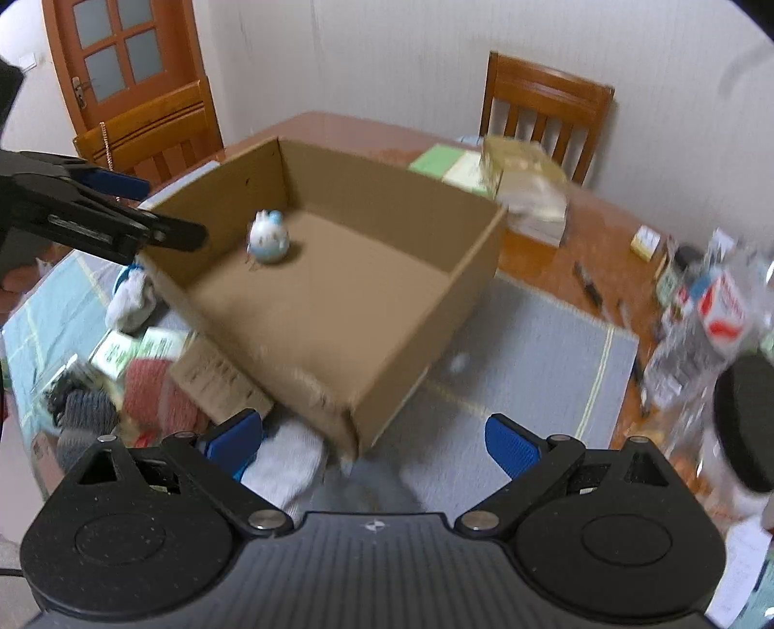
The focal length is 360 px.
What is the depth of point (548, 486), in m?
0.065
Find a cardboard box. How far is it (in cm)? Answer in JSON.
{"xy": [391, 258], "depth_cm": 38.4}
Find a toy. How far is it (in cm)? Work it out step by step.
Location: (270, 239)
Endpoints: (248, 237), (289, 237)
Size in the image = 289 - 248 = 41 px
Real size ~ 4.4 cm
Depth = focal length * real size / size in the image = 360 * 4.4 / 41 = 38.6 cm
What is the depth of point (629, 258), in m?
0.397
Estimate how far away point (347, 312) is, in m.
0.342
